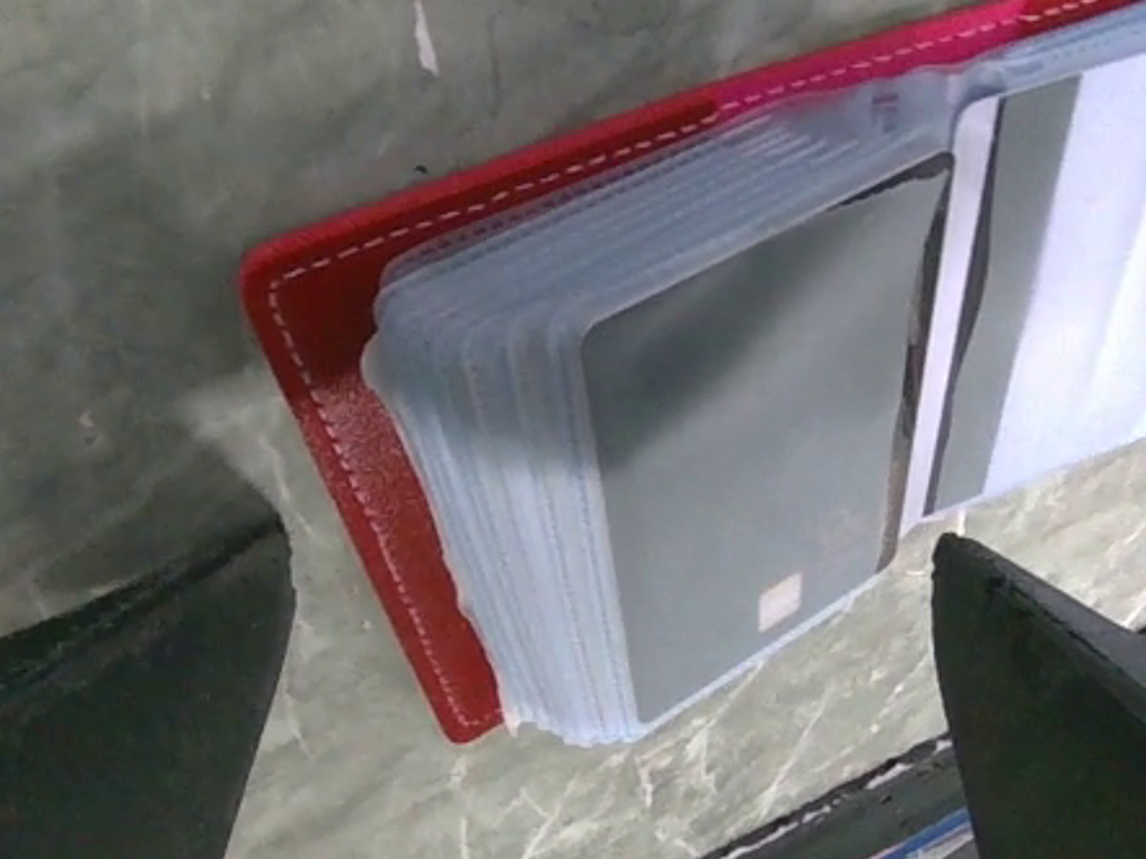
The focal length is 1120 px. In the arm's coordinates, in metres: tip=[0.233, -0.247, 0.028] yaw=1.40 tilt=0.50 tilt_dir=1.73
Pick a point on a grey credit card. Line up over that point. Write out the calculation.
Grey credit card: at (743, 461)
Spot straight below the gripper: (605, 551)
Offset right in the image ≈ 0.020 m
Offset up in the image ≈ 0.009 m
Image right, in the arm's axes = (cos(yaw), sin(yaw)) = (cos(1.40), sin(1.40)) = (0.170, 0.985)
Image up, in the arm's axes = (-sin(yaw), cos(yaw)) = (-0.985, 0.170)
Move = offset right * image right + offset up * image up = 0.020 * (0.170, 0.985) + 0.009 * (-0.985, 0.170) = (-0.005, 0.021) m
New position = tip + move = (0.233, -0.247) + (-0.005, 0.021) = (0.228, -0.226) m
Length of the move = sqrt((-0.005)^2 + 0.021^2) = 0.022 m
Lined up already (within 0.02 m)? 0.022 >= 0.02, so no
